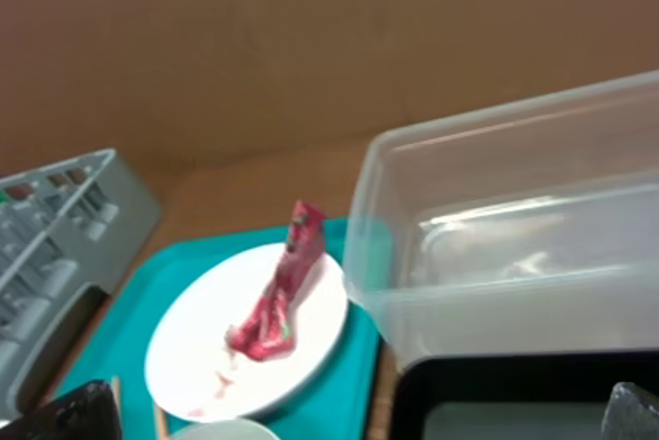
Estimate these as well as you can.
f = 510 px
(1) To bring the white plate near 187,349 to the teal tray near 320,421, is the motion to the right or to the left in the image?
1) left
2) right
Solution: 2)
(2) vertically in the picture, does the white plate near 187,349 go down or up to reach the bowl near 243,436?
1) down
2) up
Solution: 1)
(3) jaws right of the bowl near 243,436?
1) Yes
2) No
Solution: 1)
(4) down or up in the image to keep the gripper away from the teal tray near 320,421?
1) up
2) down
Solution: 1)
